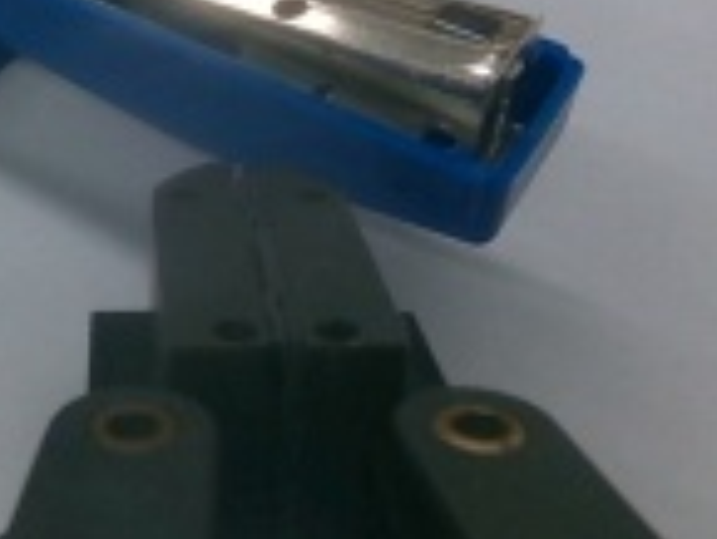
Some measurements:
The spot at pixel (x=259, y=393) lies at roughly 7.4 cm from the camera.
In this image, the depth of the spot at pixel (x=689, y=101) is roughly 17.5 cm.
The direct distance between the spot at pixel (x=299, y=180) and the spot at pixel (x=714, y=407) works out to 6.3 cm.
